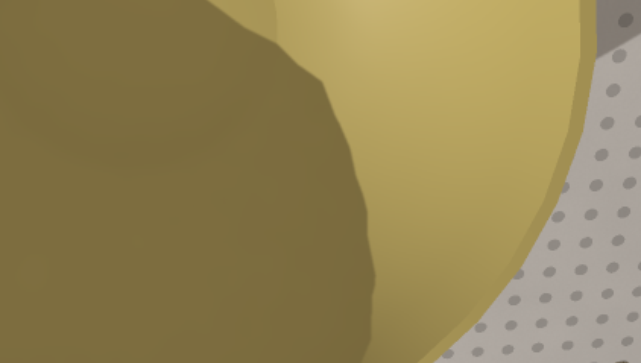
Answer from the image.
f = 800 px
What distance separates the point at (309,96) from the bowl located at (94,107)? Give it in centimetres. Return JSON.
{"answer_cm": 5.5}
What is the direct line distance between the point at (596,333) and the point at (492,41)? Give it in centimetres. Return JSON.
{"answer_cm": 12.9}
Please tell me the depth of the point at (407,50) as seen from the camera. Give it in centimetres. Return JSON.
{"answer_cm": 19.2}
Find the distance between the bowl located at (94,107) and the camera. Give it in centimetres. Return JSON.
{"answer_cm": 20.2}
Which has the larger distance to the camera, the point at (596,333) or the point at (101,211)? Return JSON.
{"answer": "point at (596,333)"}
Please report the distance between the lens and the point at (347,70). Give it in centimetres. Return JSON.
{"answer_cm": 20.2}
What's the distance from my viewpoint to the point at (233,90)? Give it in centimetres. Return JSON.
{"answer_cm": 20.6}
